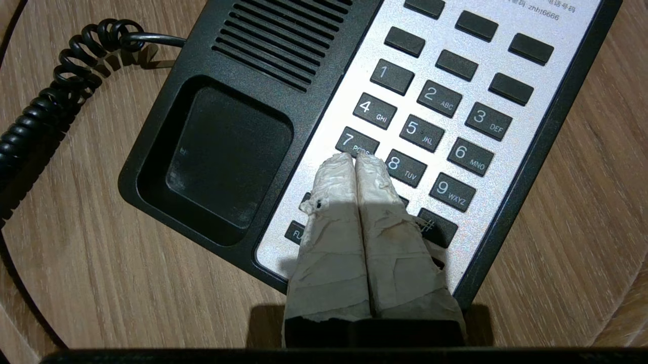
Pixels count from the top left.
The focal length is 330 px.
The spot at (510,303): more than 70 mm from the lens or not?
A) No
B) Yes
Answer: B
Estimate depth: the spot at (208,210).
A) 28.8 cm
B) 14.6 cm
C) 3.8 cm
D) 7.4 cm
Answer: B
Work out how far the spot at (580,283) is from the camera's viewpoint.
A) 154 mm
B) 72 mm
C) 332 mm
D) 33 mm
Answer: A
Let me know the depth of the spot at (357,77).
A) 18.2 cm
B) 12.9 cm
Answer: B
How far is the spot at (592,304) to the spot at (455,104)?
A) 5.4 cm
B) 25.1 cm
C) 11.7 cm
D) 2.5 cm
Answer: C
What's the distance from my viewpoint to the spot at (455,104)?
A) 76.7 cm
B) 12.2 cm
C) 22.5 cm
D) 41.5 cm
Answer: B
